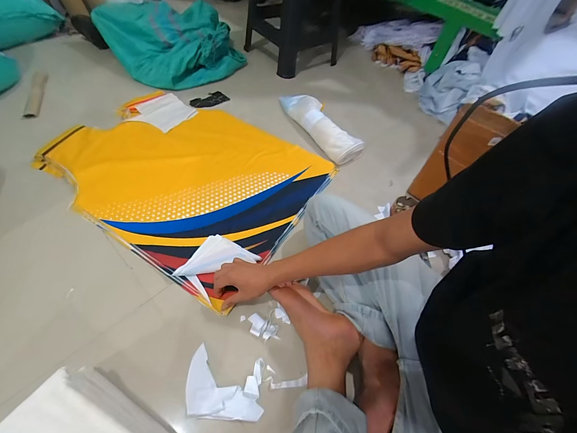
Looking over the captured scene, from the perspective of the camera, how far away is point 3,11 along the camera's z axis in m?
1.192

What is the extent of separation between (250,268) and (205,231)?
20.6 centimetres

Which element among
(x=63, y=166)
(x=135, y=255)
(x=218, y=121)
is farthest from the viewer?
(x=218, y=121)

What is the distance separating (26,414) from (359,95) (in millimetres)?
1459

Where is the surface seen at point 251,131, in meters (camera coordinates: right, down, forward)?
(-0.131, -0.299, 0.949)

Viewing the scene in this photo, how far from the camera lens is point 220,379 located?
1.708 feet

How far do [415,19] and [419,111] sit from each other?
26.43 inches

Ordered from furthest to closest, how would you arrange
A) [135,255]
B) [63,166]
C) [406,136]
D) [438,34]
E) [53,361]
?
[438,34] → [406,136] → [63,166] → [135,255] → [53,361]

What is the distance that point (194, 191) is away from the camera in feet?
2.546

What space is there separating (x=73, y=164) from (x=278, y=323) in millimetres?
723

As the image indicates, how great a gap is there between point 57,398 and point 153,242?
1.143 feet

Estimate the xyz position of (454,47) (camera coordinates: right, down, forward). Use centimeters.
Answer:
(83.2, -84.8, 134.9)

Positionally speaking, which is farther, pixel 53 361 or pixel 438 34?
pixel 438 34

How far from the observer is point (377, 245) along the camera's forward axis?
45.0cm

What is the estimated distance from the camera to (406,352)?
48.5 cm

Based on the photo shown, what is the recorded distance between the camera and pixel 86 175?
0.776 meters

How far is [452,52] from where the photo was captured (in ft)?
4.443

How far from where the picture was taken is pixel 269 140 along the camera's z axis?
931 mm

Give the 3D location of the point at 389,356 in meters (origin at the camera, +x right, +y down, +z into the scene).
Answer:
(0.197, 0.274, 0.527)

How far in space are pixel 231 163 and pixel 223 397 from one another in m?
0.648

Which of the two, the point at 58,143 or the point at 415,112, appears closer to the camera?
the point at 58,143

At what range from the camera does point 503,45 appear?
1.171m
